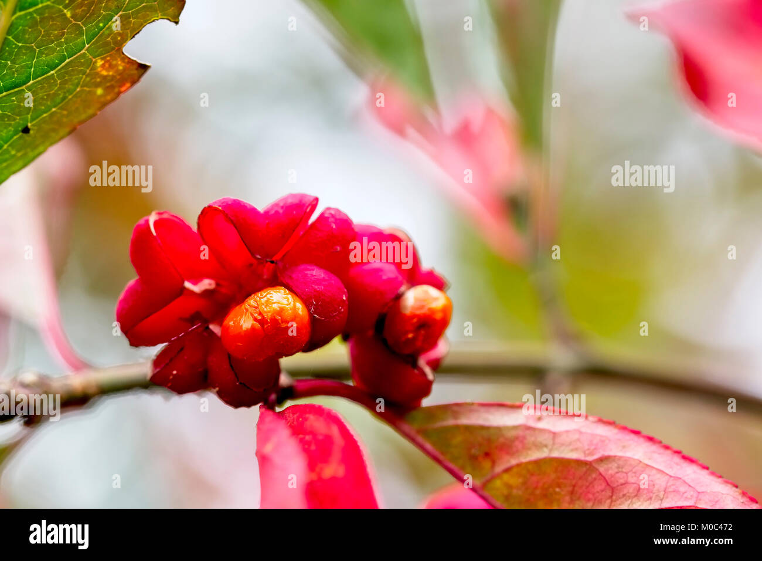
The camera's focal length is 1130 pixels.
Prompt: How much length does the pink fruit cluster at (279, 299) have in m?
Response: roughly 0.023 metres

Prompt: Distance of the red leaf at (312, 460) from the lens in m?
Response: roughly 0.080 metres

